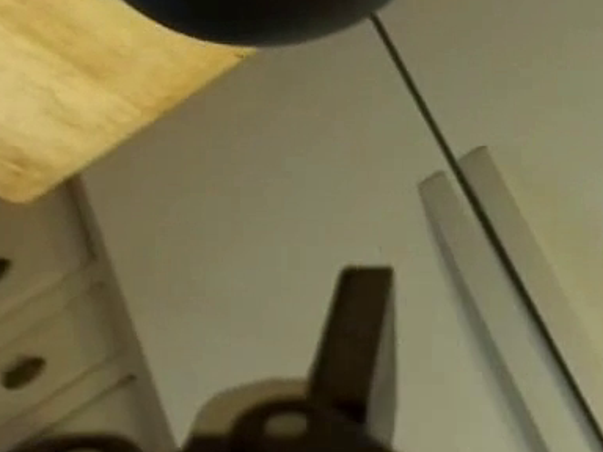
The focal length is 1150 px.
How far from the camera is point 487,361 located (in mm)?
1113

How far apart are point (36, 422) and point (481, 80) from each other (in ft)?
3.179

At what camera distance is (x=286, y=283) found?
124.1 cm

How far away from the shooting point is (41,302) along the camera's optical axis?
1944 mm

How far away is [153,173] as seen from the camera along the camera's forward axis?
1.368 metres

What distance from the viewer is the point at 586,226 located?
112.0 centimetres

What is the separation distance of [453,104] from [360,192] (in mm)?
137

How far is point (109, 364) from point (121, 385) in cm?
4.4

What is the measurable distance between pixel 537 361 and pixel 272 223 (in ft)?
1.117

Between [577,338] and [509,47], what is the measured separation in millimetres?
330

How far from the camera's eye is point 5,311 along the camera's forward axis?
1976 millimetres

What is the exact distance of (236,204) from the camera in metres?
1.301

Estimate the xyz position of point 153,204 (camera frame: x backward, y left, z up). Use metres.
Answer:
(-1.353, 0.164, 0.025)

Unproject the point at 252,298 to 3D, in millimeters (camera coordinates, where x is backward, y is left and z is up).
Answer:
(-1256, 49, -77)

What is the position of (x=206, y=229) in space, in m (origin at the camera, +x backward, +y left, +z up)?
(-1.309, 0.101, -0.003)

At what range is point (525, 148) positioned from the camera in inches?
46.16

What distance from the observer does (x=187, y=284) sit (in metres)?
1.298
